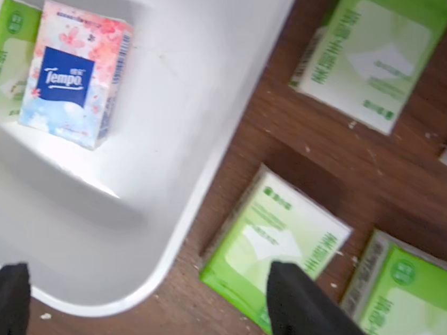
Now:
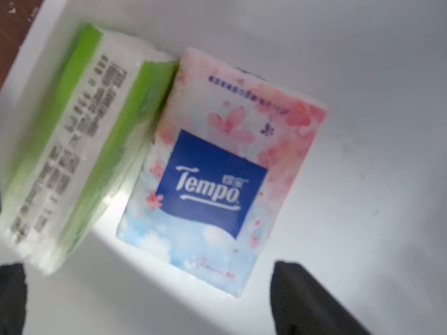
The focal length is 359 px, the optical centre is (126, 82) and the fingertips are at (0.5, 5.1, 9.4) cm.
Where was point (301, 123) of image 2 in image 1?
[109, 31]
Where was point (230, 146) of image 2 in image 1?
[72, 51]
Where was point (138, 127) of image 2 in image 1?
[13, 41]
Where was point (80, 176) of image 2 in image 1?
out of view
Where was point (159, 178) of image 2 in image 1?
[37, 79]
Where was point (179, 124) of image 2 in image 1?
[44, 43]
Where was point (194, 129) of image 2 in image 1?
[52, 44]
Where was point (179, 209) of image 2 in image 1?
[49, 95]
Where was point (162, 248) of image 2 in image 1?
[43, 122]
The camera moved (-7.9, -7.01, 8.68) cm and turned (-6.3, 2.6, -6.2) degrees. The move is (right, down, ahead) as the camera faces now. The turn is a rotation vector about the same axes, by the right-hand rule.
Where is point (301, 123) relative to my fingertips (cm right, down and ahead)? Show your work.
In image 1: (109, 31)
Lens distortion: small
Without the rotation = (109, 31) rotated by (6.3, -2.6, 6.2) degrees = (100, -13)
Shift in x = 100 - 301 = -201 px
Pixels from centre = 100 - 126 = -26 px
Depth = (focal length * move right - pixels from centre * move ahead) / shift = (359 * (-7.9) - (-26) * 8.68) / (-201) = (-2836.1 - (-225.68)) / (-201) = -2610.42 / (-201) = 13.0 cm
Right of the camera = (x - centre x) * depth / focal length = (301 - 126) * 13.0 / 359 = 6.3 cm
Down from the camera = (y - centre y) * depth / focal length = (123 - 82) * 13.0 / 359 = 1.5 cm
Offset = (right, down, depth) - fingertips = (6.3, 1.5, 13.0) - (0.5, 5.1, 9.4) = (5.8, -3.6, 3.6) cm
Would the fingertips close on that exact spot? no
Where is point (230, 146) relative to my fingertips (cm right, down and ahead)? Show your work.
In image 1: (72, 51)
Lens distortion: small
Without the rotation = (72, 51) rotated by (6.3, -2.6, 6.2) degrees = (60, 4)
Shift in x = 60 - 230 = -170 px
Pixels from centre = 60 - 126 = -66 px
Depth = (focal length * move right - pixels from centre * move ahead) / shift = (359 * (-7.9) - (-66) * 8.68) / (-170) = (-2836.1 - (-572.88)) / (-170) = -2263.22 / (-170) = 13.3 cm
Right of the camera ≈ 3.9 cm
Down from the camera ≈ 2.2 cm
Offset = (right, down, depth) - fingertips = (3.9, 2.2, 13.3) - (0.5, 5.1, 9.4) = (3.4, -2.9, 3.9) cm
Would the fingertips close on that exact spot? no
